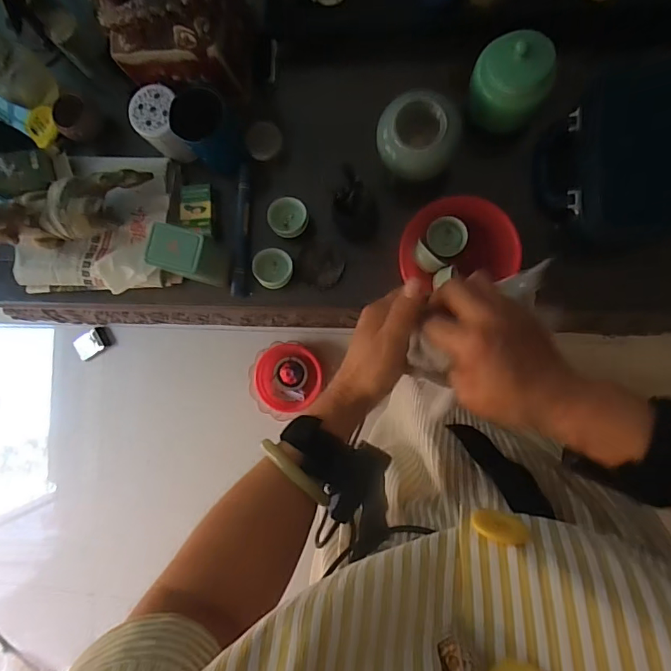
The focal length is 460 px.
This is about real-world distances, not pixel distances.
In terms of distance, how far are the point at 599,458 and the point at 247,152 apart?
703 millimetres

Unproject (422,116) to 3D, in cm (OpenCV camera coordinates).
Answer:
(12.4, -31.3, 65.8)

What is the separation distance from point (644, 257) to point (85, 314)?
3.971 ft

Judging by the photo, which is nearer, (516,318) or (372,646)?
(372,646)

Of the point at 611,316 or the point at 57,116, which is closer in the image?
the point at 57,116

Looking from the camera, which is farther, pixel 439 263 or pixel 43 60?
pixel 43 60

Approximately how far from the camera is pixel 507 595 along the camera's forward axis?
186mm

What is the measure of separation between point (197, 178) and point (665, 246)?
0.898 m

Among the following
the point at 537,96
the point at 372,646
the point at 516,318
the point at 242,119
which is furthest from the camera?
the point at 242,119

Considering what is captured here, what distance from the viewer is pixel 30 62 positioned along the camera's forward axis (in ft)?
2.689

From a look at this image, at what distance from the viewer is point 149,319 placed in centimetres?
109.7

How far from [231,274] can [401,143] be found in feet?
1.145

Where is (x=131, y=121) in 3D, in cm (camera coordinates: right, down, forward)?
(-32.1, -33.8, 72.6)

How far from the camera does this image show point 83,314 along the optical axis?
1.062 meters

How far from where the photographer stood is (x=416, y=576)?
196 millimetres

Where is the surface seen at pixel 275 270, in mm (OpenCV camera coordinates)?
(-99, -108, 765)

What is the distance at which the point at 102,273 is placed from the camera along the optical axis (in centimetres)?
73.9

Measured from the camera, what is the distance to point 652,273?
0.926 meters

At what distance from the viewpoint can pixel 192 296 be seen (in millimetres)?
865

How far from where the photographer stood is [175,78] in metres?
0.728

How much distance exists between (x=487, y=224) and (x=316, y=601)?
0.635 meters

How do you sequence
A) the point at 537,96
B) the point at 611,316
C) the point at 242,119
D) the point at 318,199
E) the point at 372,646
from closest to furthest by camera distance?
the point at 372,646 → the point at 537,96 → the point at 242,119 → the point at 318,199 → the point at 611,316

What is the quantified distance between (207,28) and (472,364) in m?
0.619
